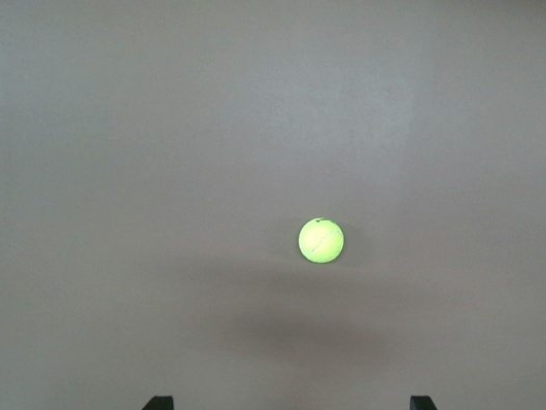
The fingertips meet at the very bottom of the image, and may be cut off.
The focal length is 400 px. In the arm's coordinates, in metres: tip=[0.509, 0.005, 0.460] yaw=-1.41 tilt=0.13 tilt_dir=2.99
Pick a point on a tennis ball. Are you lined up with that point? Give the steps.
Tennis ball: at (320, 236)
Spot straight below the gripper: (323, 233)
Offset right in the picture ≈ -0.003 m
Offset up in the picture ≈ -0.005 m
Picture right, in the arm's axes = (cos(yaw), sin(yaw)) = (cos(-1.41), sin(-1.41)) = (0.160, -0.987)
Picture up, in the arm's axes = (-sin(yaw), cos(yaw)) = (0.987, 0.160)
Move = offset right * picture right + offset up * picture up = -0.003 * (0.160, -0.987) + (-0.005) * (0.987, 0.160) = (-0.005, 0.002) m
New position = tip + move = (0.509, 0.005) + (-0.005, 0.002) = (0.504, 0.007) m
Length of the move = sqrt((-0.005)^2 + 0.002^2) = 0.005 m
Lined up (within 0.02 m)? 0.005 < 0.02, so yes
